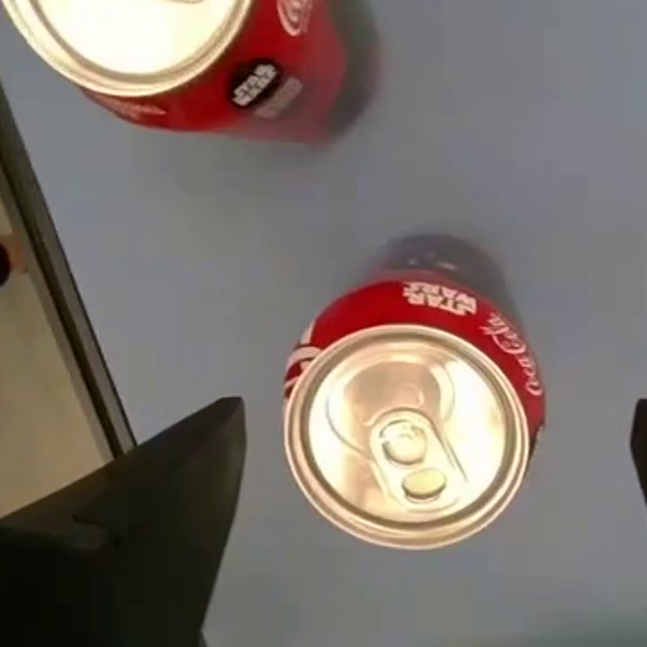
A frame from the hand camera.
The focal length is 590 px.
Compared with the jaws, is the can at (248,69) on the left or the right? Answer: Left
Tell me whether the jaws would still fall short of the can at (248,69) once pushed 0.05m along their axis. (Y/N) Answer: N
